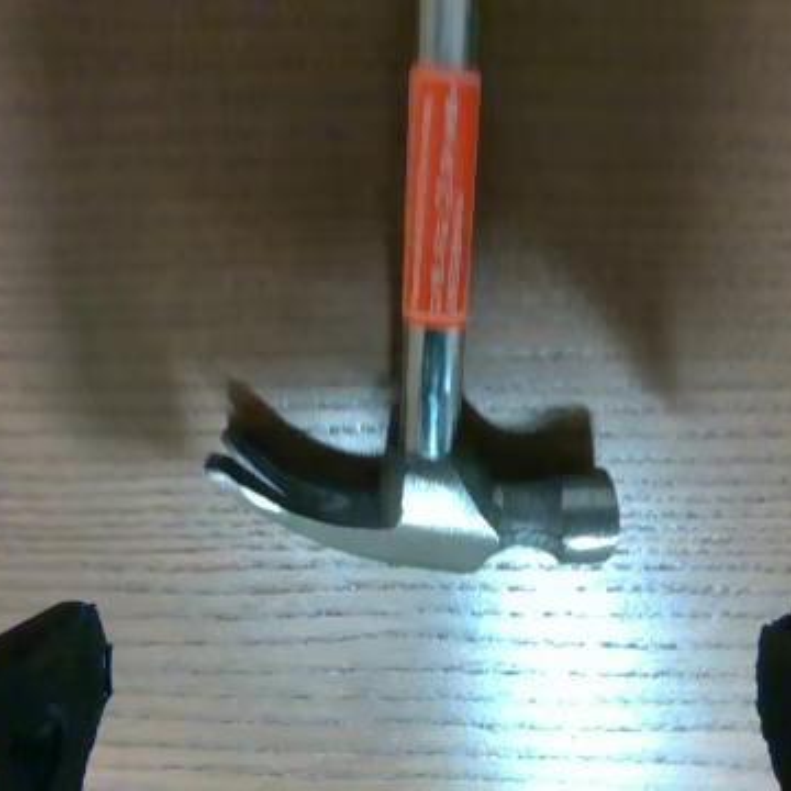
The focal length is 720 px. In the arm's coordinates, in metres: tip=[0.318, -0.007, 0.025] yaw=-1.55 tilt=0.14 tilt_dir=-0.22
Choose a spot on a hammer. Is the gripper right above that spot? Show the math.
Hammer: at (427, 506)
Where the gripper would land: (425, 558)
Gap right in the image: about 0.000 m
Gap up in the image: about 0.010 m
Image right, in the arm's axes = (cos(yaw), sin(yaw)) = (cos(-1.55), sin(-1.55)) = (0.021, -1.000)
Image up, in the arm's axes = (-sin(yaw), cos(yaw)) = (1.000, 0.021)
Move = gap right * image right + gap up * image up = 0.000 * (0.021, -1.000) + 0.010 * (1.000, 0.021) = (0.010, 0.000) m
Target = tip + move = (0.318, -0.007) + (0.010, 0.000) = (0.328, -0.007) m
Distance to move = sqrt(0.010^2 + 0.000^2) = 0.010 m
Lined up (within 0.02 m)? 0.010 < 0.02, so yes
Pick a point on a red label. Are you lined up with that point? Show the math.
Red label: at (442, 146)
Where the gripper would land: (425, 558)
Gap right in the image: about 0.001 m
Gap up in the image: about 0.063 m
Image right, in the arm's axes = (cos(yaw), sin(yaw)) = (cos(-1.55), sin(-1.55)) = (0.021, -1.000)
Image up, in the arm's axes = (-sin(yaw), cos(yaw)) = (1.000, 0.021)
Move = gap right * image right + gap up * image up = 0.001 * (0.021, -1.000) + 0.063 * (1.000, 0.021) = (0.063, 0.000) m
Target = tip + move = (0.318, -0.007) + (0.063, 0.000) = (0.381, -0.007) m
Distance to move = sqrt(0.063^2 + 0.000^2) = 0.063 m
Lined up (within 0.02 m)? 0.063 >= 0.02, so no
